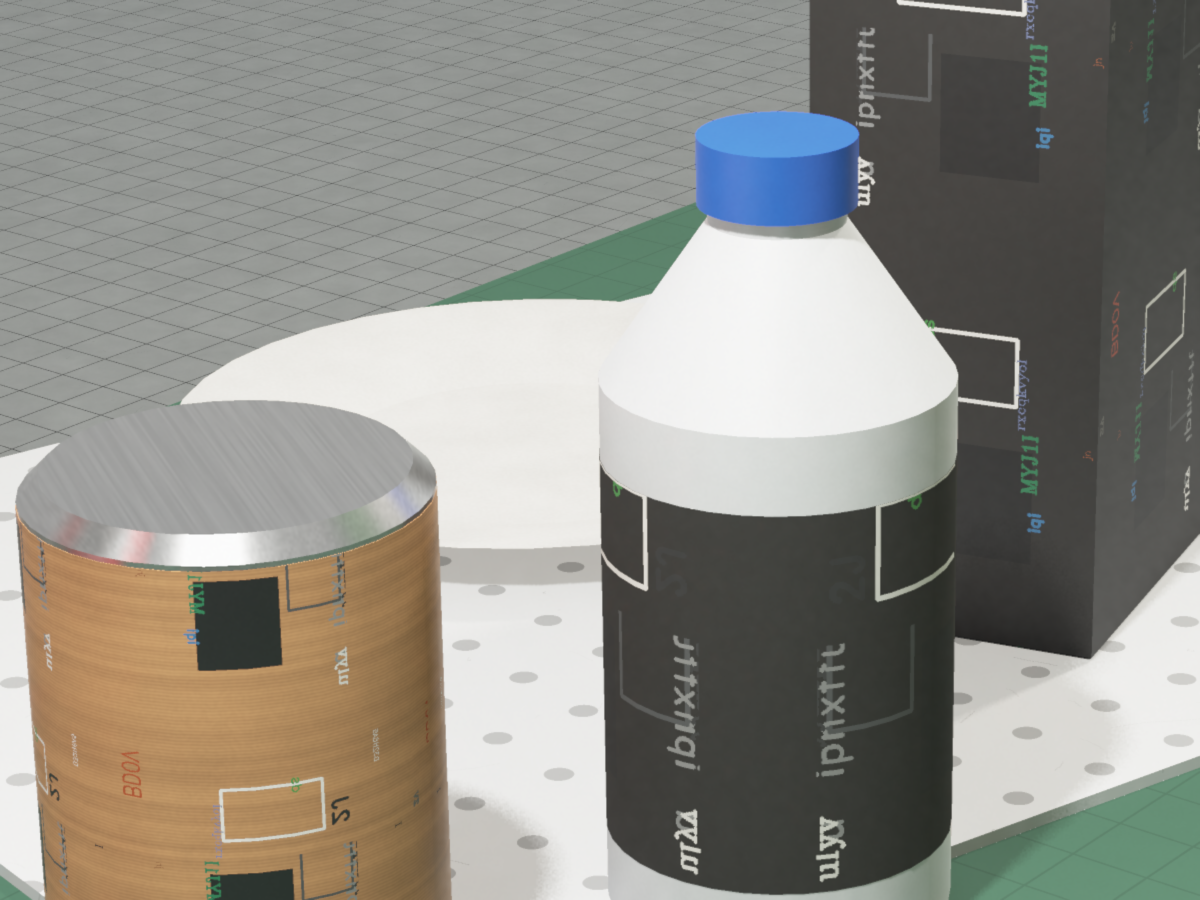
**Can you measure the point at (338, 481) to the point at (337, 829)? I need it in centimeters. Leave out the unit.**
6.0

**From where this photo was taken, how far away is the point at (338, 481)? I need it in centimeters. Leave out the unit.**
68.8

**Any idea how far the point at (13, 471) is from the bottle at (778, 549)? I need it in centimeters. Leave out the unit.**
33.5

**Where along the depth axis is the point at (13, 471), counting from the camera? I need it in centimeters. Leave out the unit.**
100.2

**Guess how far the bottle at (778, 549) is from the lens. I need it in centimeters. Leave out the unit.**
72.0

